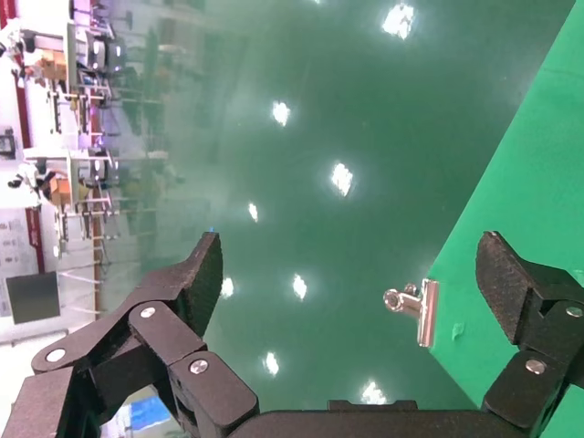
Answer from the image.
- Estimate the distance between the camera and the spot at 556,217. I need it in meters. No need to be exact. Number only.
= 0.31
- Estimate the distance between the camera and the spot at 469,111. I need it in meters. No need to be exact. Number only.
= 0.37
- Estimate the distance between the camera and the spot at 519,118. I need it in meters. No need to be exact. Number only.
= 0.32
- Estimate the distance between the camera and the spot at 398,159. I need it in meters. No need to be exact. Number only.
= 0.46
